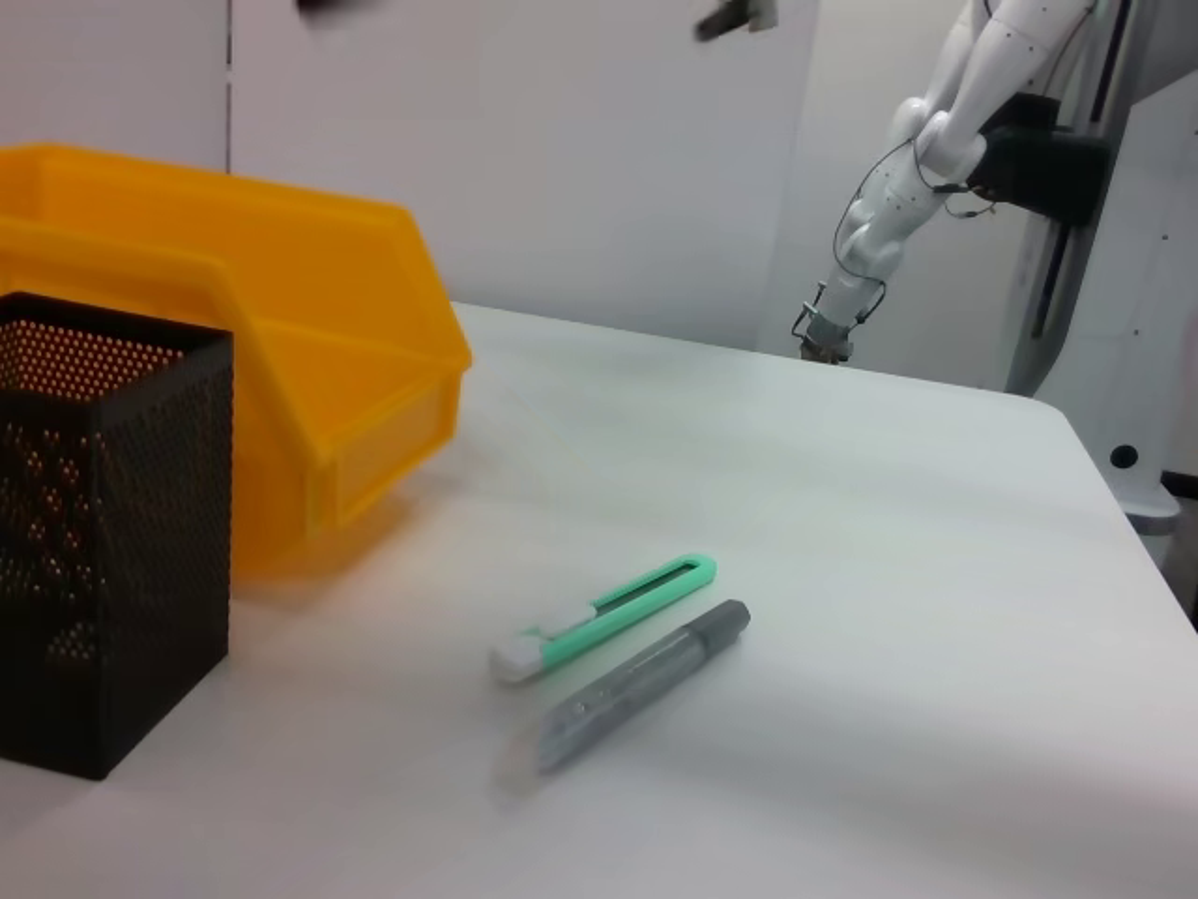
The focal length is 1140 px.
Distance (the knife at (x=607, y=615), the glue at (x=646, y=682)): 0.04 m.
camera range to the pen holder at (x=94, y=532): 0.28 m.
